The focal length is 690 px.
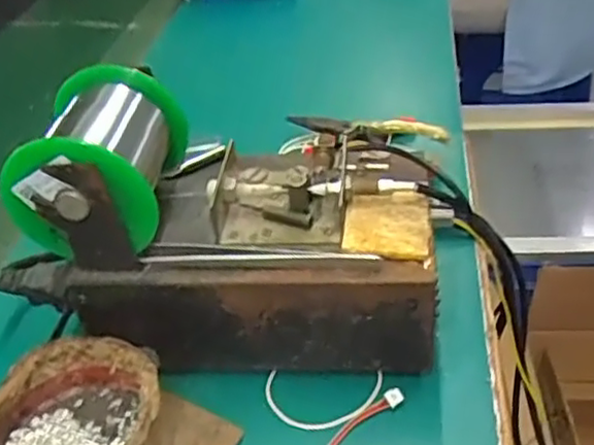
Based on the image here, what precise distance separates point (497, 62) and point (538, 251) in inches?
24.26

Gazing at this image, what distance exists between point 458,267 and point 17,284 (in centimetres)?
25.3

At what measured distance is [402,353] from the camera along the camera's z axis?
0.35 metres

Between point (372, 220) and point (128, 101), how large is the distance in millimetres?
140

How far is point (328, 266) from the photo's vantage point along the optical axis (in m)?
0.33

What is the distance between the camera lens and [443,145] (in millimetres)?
506

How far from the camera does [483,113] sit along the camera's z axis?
1277 mm

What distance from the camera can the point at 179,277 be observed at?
1.094ft

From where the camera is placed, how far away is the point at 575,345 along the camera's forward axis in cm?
106.3

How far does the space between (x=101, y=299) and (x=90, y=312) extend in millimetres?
13

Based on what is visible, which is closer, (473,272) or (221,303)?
(221,303)

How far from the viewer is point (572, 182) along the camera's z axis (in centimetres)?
117.0

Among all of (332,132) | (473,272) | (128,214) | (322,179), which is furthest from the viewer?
(332,132)

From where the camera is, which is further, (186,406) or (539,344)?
(539,344)

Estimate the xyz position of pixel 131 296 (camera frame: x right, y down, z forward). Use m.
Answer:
(-0.080, 0.036, 0.337)

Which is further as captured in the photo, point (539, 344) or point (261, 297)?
point (539, 344)

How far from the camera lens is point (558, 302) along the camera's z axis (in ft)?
3.26

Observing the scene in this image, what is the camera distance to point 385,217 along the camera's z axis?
13.58 inches

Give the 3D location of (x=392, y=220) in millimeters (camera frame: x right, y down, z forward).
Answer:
(48, -1, 344)

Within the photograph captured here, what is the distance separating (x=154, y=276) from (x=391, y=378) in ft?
0.43

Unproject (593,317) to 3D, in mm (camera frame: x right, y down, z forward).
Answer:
(445, 143, 1013)

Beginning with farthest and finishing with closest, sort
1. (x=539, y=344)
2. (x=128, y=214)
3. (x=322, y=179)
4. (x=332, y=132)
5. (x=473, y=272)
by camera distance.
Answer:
(x=539, y=344)
(x=332, y=132)
(x=473, y=272)
(x=322, y=179)
(x=128, y=214)

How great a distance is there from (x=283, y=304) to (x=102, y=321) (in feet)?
0.31
